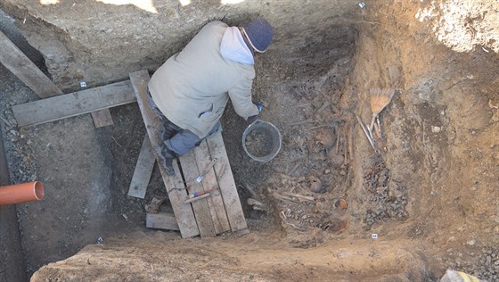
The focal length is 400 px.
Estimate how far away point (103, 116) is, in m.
4.35
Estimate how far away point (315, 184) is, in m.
4.55
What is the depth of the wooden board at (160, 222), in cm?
444.9
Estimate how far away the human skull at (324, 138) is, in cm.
473.0
